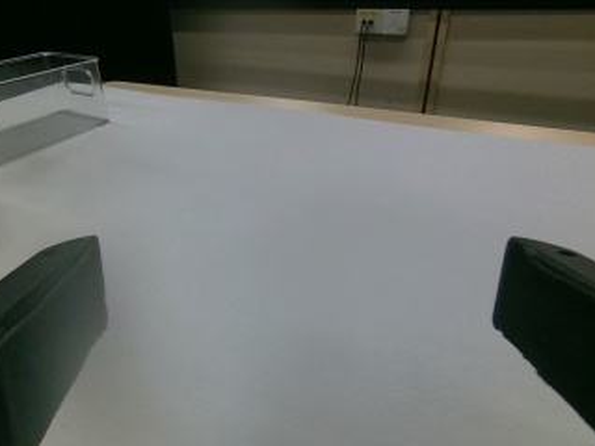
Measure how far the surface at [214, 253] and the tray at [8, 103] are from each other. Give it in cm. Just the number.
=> 27.3
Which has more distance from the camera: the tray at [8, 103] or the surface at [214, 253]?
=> tray at [8, 103]
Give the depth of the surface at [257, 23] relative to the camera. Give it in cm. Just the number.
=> 155.4
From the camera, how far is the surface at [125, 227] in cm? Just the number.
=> 27.7
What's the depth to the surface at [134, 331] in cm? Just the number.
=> 19.7
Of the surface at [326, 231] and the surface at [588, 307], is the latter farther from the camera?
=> no
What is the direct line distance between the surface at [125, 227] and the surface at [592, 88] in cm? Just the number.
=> 153.8
